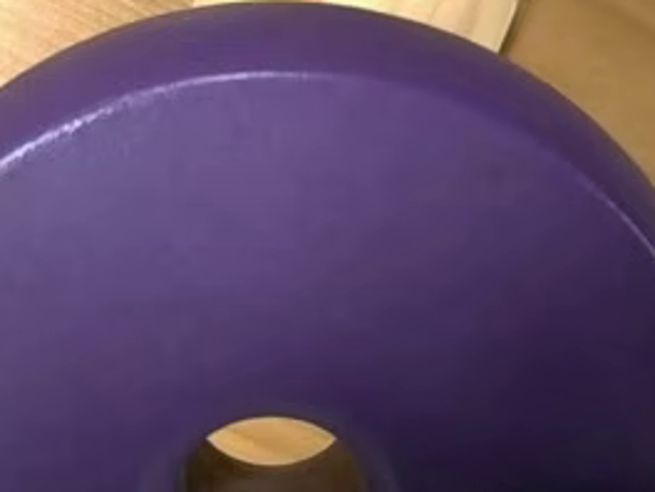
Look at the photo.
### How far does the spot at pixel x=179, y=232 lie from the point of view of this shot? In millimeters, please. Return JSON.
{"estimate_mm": 70}

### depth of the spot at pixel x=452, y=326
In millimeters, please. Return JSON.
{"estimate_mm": 74}

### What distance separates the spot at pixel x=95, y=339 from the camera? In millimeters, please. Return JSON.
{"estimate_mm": 72}

